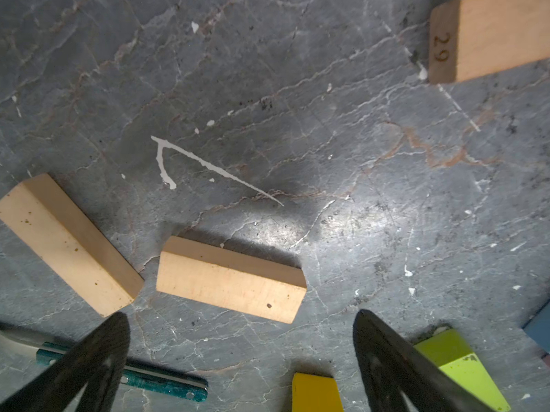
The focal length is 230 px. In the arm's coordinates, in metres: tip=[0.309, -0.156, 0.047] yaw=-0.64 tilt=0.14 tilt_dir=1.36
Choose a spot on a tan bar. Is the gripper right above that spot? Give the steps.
Tan bar: at (230, 280)
Going straight down, the gripper lands at: (242, 283)
Offset right in the picture ≈ -0.006 m
Offset up in the picture ≈ 0.002 m
Picture right, in the arm's axes = (cos(yaw), sin(yaw)) = (cos(-0.64), sin(-0.64)) = (0.802, -0.597)
Picture up, in the arm's axes = (-sin(yaw), cos(yaw)) = (0.597, 0.802)
Move = offset right × picture right + offset up × picture up = -0.006 × (0.802, -0.597) + 0.002 × (0.597, 0.802) = (-0.004, 0.005) m
New position = tip + move = (0.309, -0.156) + (-0.004, 0.005) = (0.305, -0.151) m
Length of the move = √((-0.004)² + 0.005²) = 0.006 m
Lined up (within 0.02 m)? 0.006 < 0.02, so yes
